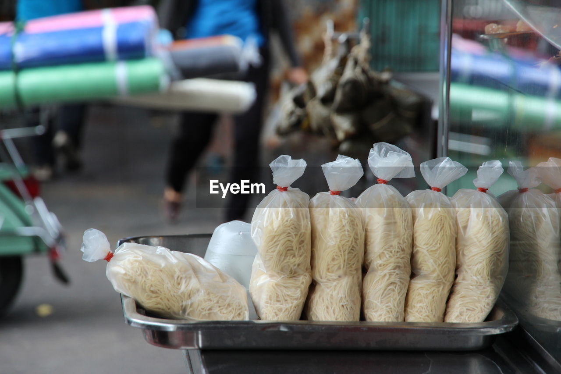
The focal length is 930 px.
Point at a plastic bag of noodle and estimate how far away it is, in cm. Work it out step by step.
Pixel: (386, 235)
Opposite edges: (385, 321), (388, 144)
Apparent size = √((388 - 385)² + (321 - 144)²) = 177 px
Actual size ≈ 20.3 cm
Distance from the camera = focal length × actual size / apparent size = 930 × 20.3 / 177 = 106.7 cm
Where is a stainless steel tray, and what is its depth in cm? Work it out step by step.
Pixel: (307, 329)
Opposite edges: (124, 307), (509, 329)
Apparent size = √((509 - 124)² + (329 - 307)²) = 386 px
Actual size ≈ 42.3 cm
Distance from the camera = focal length × actual size / apparent size = 930 × 42.3 / 386 = 101.9 cm
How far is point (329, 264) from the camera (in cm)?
105.6
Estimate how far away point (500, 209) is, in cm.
106.6
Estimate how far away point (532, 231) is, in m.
1.054
